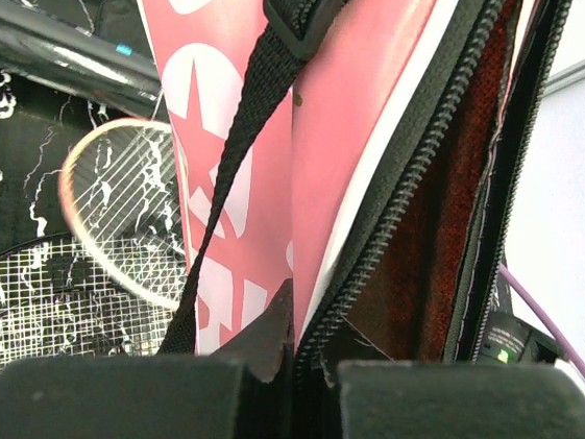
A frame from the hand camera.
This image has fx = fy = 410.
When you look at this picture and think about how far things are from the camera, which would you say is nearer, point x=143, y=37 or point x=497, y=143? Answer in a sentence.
Of the two, point x=143, y=37 and point x=497, y=143, the one nearest the camera is point x=497, y=143.
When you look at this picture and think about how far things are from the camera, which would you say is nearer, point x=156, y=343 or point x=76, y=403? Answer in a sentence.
Of the two, point x=156, y=343 and point x=76, y=403, the one nearest the camera is point x=76, y=403.
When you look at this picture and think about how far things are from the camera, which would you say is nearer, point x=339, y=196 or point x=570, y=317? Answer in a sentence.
Of the two, point x=339, y=196 and point x=570, y=317, the one nearest the camera is point x=339, y=196.
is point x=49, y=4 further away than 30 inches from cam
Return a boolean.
False
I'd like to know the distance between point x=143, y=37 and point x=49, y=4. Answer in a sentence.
The segment joining point x=143, y=37 and point x=49, y=4 has a length of 3.9 inches.
